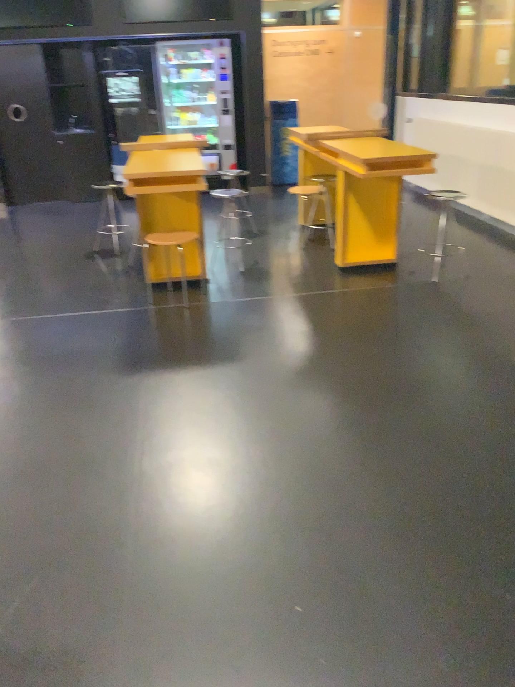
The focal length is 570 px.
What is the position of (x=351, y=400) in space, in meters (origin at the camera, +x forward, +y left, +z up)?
(2.69, -0.45, -0.30)

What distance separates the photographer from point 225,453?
2361 mm

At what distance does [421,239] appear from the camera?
4.59 metres

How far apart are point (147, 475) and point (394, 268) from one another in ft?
9.34

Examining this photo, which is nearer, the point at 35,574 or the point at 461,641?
the point at 461,641

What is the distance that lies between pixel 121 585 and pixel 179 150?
317 cm

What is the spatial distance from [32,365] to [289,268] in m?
2.17

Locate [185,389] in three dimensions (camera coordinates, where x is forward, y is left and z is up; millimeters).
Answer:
(2867, 358, -267)

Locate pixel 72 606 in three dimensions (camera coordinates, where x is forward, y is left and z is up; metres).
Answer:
(1.69, 0.55, -0.80)

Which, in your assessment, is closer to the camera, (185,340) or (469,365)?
(469,365)

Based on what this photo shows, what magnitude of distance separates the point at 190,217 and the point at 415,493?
262cm

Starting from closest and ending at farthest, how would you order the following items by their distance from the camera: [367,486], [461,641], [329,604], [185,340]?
[461,641]
[329,604]
[367,486]
[185,340]

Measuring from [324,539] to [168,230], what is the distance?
111 inches

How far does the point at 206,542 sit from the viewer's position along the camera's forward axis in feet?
6.25

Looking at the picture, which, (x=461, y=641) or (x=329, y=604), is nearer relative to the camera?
(x=461, y=641)

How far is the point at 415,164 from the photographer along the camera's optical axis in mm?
3709

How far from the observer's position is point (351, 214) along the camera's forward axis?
430 centimetres

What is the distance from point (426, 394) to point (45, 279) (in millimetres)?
3216

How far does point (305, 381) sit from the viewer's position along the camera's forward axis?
2.87 metres

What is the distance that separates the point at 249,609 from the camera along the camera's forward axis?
5.44 feet

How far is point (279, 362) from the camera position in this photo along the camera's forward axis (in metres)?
3.08

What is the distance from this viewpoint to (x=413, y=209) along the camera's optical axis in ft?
15.7

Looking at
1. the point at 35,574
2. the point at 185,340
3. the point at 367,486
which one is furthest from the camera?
the point at 185,340
